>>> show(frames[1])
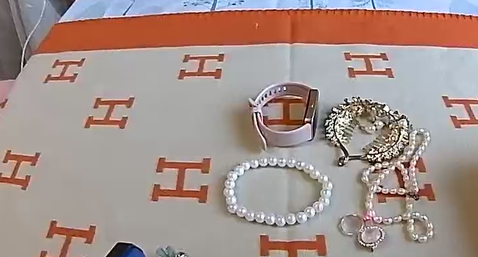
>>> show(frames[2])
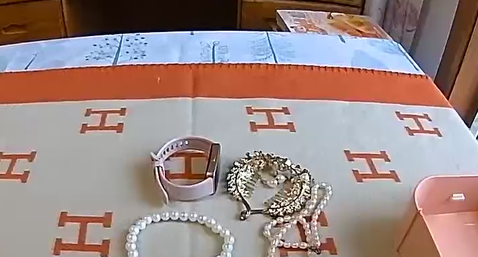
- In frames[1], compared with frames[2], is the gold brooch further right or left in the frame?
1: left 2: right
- 2
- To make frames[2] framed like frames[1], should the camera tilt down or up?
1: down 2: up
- 1
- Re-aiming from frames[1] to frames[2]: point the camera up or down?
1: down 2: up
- 2
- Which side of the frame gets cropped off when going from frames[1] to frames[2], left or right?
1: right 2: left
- 2
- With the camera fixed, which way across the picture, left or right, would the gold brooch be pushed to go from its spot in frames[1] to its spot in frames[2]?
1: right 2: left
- 2
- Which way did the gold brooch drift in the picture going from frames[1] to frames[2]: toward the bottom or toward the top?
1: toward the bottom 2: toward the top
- 1
